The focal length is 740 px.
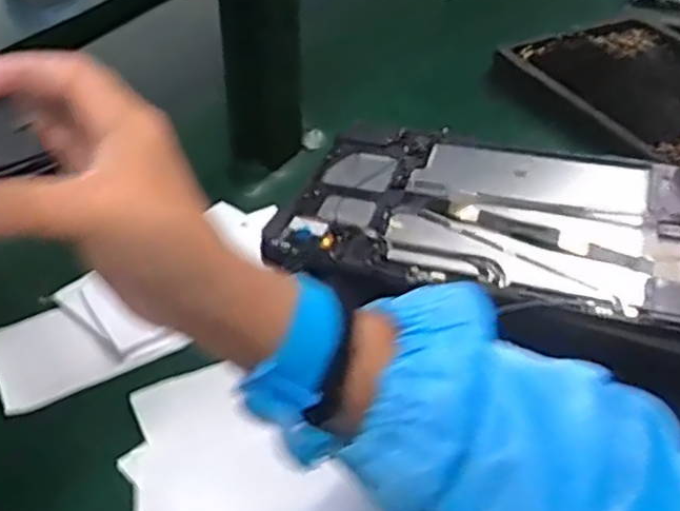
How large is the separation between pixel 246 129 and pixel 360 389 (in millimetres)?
337

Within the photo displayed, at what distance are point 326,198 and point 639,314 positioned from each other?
0.187 meters

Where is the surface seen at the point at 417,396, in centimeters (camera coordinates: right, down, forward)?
(2.6, 4.9, 25.6)

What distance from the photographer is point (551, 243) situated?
0.433 metres

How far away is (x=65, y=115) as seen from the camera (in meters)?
0.266

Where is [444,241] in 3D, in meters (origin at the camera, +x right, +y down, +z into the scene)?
(0.059, -0.007, 0.434)

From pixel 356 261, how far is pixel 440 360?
0.524ft

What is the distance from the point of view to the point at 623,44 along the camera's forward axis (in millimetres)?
714

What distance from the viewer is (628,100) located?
0.662 m

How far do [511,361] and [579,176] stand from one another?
0.798 feet

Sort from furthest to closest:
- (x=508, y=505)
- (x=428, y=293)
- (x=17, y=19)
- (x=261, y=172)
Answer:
(x=17, y=19) > (x=261, y=172) > (x=428, y=293) > (x=508, y=505)

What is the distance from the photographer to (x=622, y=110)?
25.74 inches

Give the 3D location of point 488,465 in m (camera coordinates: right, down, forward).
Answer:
(0.050, 0.072, 0.254)

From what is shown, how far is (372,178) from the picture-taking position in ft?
1.565

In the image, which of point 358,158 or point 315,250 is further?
point 358,158

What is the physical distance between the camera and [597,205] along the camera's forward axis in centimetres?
46.6

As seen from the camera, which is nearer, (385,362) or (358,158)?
(385,362)

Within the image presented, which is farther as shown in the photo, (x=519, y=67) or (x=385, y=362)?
(x=519, y=67)

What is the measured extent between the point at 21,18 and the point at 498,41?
1.233 metres

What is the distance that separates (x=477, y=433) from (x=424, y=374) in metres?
0.027

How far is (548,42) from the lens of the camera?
70.8 centimetres

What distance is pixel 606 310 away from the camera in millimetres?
385

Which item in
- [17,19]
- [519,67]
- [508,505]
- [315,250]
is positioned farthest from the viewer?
[17,19]
